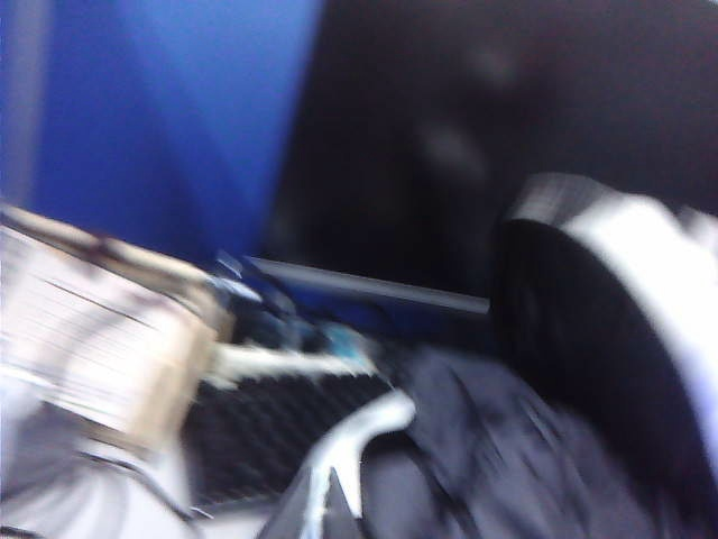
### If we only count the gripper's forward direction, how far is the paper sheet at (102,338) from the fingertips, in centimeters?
27 centimeters

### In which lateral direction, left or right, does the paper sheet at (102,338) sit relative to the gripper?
left

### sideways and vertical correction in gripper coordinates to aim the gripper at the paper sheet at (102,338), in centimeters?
21 centimeters left, 17 centimeters down

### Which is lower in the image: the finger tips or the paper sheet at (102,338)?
the finger tips

